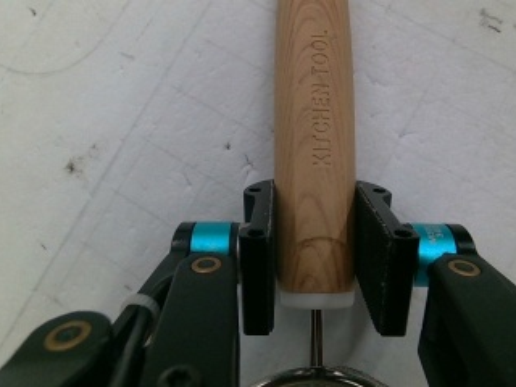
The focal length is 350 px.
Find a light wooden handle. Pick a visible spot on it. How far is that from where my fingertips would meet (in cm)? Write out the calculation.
Where the fingertips would meet: pixel (310, 216), depth: about 11.4 cm
Light wooden handle: pixel (315, 86), depth: about 8.9 cm
Forward = object depth - fingertip depth = 8.9 - 11.4 = -2.5 cm
Right of the fingertips: about -0.1 cm
Down from the fingertips: about -3.5 cm
Distance = sqrt(forward^2 + right^2 + down^2) = sqrt((-2.5)^2 + (-0.1)^2 + (-3.5)^2) = 4.3 cm
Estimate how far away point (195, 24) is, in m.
0.119
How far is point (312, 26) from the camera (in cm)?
9.1
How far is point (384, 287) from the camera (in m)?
0.072
